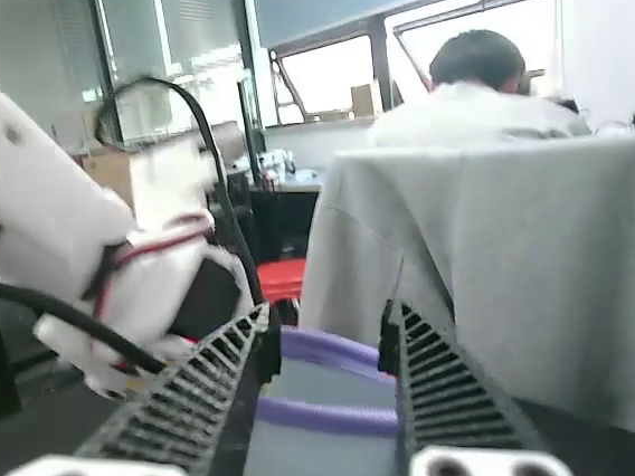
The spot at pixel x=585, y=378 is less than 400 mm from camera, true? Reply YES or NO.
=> NO
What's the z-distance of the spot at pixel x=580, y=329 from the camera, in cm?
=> 58 cm
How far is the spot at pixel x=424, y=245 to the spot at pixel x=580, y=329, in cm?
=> 21 cm
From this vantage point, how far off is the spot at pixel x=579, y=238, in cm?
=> 56 cm
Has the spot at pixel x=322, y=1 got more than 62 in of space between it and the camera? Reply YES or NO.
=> YES
